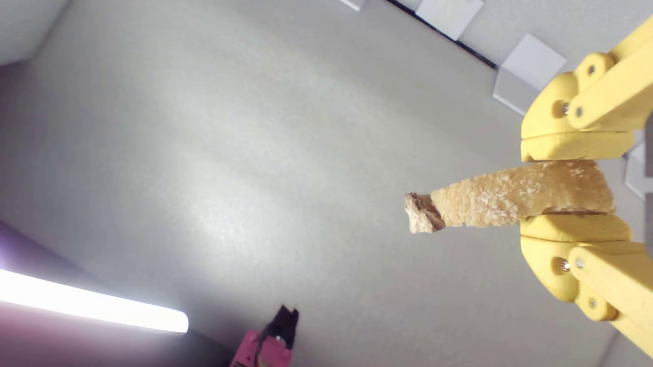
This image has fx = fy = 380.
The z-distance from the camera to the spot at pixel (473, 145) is 550 millimetres.
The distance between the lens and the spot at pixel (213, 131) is 514 millimetres.
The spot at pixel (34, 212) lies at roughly 482 millimetres from the camera.
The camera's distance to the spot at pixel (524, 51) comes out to 559 millimetres.
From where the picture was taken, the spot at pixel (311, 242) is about 519 millimetres away.
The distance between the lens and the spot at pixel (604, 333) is 553 millimetres.
